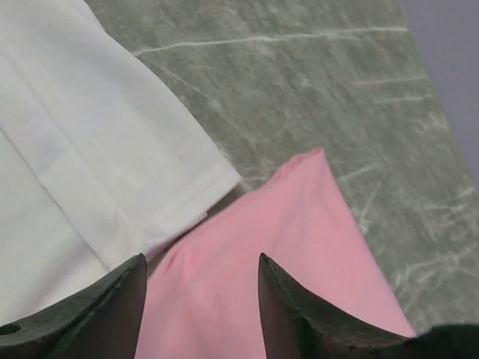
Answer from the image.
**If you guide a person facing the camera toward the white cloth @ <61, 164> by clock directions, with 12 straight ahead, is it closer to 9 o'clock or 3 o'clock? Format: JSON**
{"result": "3 o'clock"}

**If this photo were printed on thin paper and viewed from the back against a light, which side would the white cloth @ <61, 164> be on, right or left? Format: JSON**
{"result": "right"}

